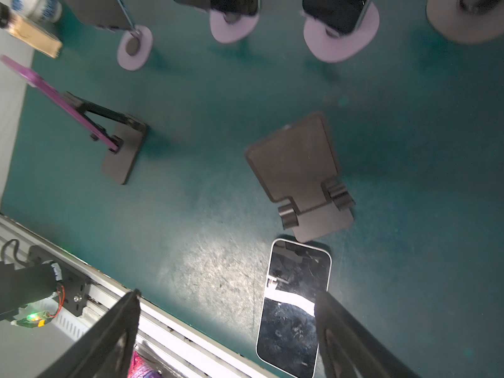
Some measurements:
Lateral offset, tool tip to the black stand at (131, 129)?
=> That's 17.2 centimeters left.
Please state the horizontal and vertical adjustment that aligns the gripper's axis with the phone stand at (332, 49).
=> It's 14.1 centimeters right and 10.7 centimeters up in the gripper's frame.
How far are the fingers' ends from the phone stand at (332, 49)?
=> About 31.3 centimeters straight-line.
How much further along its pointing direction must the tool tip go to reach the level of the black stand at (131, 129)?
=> 33.1 centimeters.
